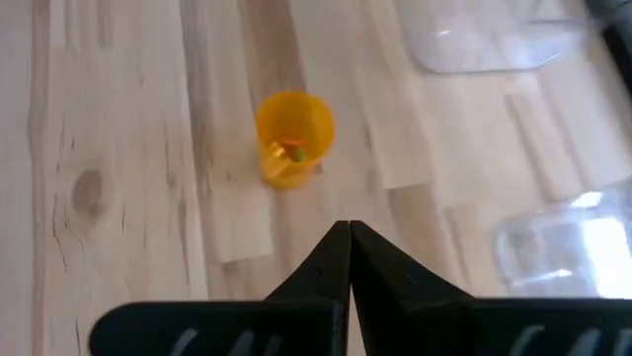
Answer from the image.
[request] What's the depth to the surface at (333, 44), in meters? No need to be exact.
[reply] around 0.26 meters
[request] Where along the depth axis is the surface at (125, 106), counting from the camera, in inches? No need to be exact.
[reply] around 8 inches
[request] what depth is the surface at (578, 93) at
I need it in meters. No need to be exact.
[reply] around 0.29 meters
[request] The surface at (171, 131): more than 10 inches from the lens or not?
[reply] no
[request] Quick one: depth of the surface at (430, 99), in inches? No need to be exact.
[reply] around 10 inches
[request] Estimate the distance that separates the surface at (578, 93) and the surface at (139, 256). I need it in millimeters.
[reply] around 381 millimeters
